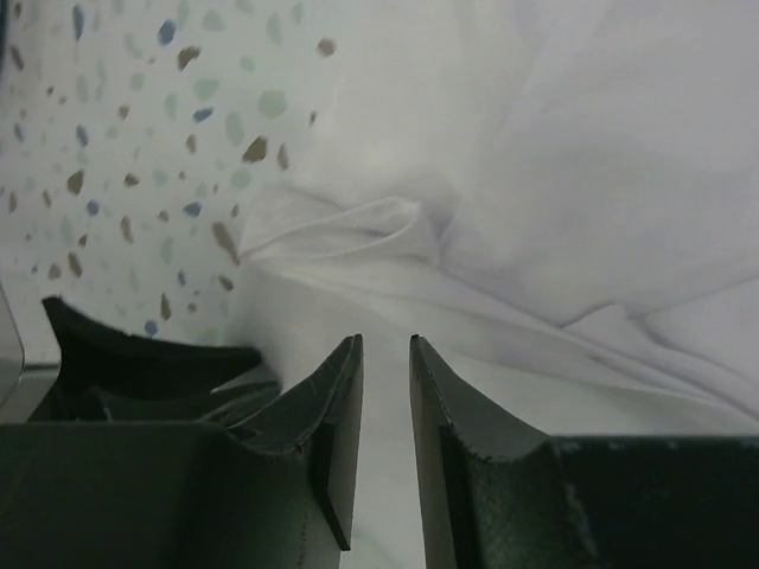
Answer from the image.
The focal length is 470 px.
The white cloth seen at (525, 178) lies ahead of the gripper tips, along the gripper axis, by 79 millimeters.
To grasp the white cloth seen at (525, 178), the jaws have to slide right.
